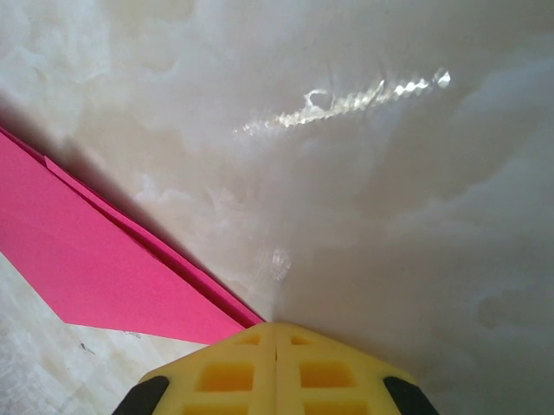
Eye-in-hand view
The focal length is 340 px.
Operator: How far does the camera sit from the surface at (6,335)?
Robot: 9.8 inches.
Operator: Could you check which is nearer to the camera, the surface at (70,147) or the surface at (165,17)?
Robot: The surface at (165,17).
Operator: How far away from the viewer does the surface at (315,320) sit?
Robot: 3.3 inches.
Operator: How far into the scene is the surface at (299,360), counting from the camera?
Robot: 2.7 inches.
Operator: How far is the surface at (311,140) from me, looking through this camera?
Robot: 2.6 inches.
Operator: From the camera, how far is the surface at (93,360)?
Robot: 6.9 inches.
